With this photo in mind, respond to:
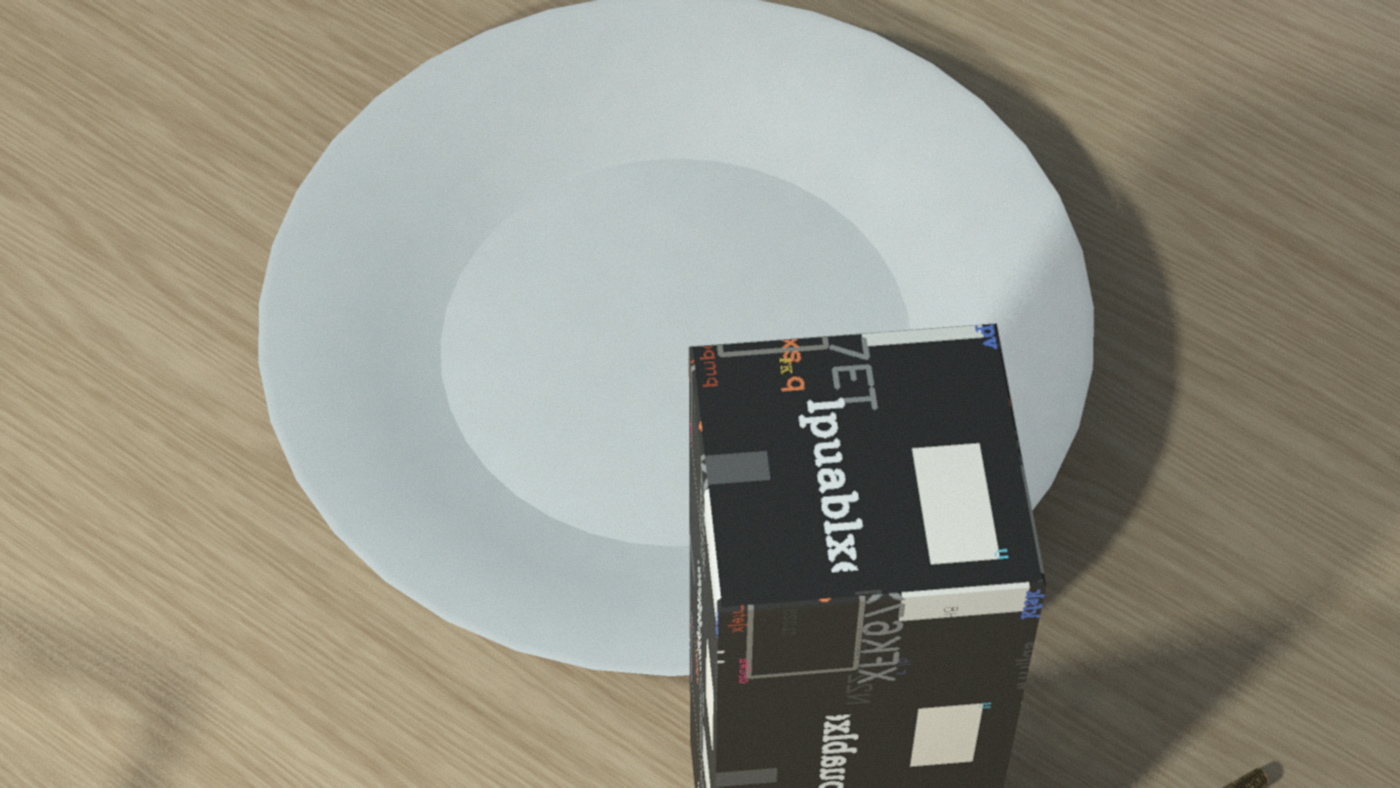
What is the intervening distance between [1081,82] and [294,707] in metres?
0.343

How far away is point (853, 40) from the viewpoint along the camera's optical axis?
0.911 m

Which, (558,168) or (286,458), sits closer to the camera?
(286,458)

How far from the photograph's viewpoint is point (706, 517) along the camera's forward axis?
1.988 ft

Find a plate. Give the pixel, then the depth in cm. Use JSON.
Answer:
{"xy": [585, 273], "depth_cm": 88.2}

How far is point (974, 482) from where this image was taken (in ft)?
1.987

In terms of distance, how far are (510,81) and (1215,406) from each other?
0.830ft

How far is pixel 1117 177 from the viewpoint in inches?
35.79

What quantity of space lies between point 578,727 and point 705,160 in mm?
210

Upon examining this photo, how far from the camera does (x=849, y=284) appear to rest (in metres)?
0.880

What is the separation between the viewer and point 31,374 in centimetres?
86.4

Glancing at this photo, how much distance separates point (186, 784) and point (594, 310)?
199 millimetres

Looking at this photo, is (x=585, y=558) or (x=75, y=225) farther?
(x=75, y=225)

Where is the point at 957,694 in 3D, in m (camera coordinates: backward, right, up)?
(-0.630, 0.059, -0.069)

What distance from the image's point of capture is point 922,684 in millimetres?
624

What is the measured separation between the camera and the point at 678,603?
80.5cm

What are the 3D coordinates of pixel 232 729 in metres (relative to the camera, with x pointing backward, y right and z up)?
(-0.795, -0.135, -0.097)
